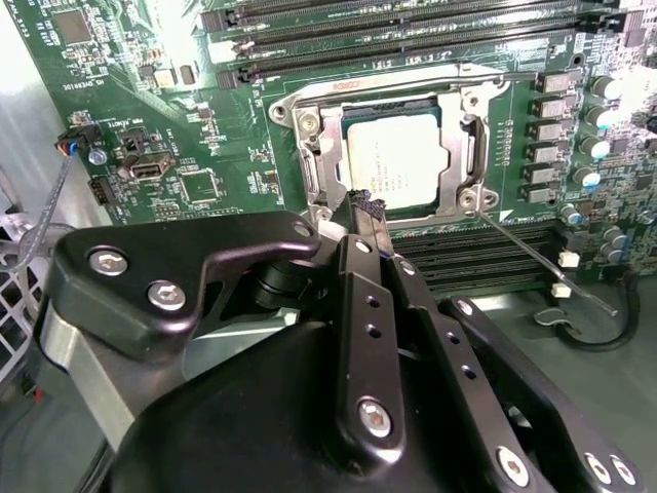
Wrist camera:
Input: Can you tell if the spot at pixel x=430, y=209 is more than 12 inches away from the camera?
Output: No.
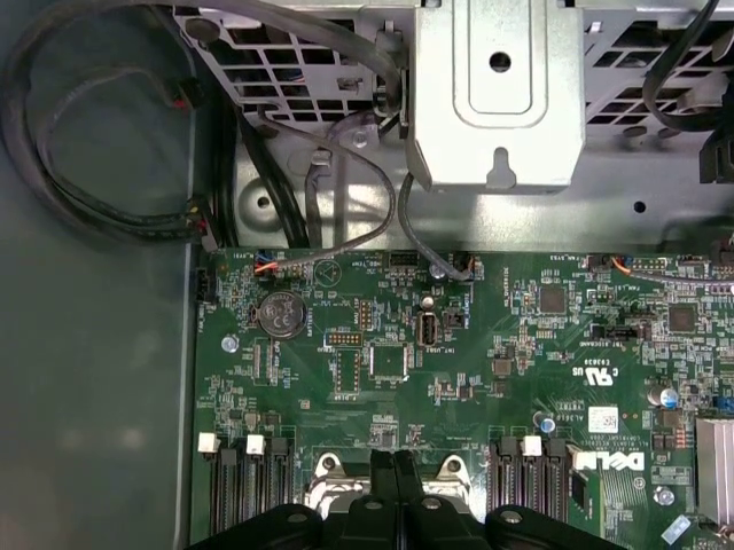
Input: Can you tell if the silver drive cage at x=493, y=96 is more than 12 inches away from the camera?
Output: No.
